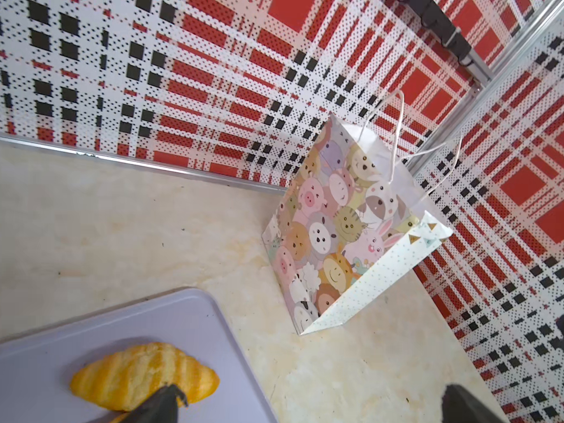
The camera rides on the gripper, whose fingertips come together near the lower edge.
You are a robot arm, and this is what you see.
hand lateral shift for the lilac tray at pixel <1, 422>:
27 centimeters to the left
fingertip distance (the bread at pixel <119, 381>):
27 centimeters
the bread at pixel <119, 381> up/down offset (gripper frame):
15 centimeters down
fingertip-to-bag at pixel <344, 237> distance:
31 centimeters
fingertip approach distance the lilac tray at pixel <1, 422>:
10 centimeters
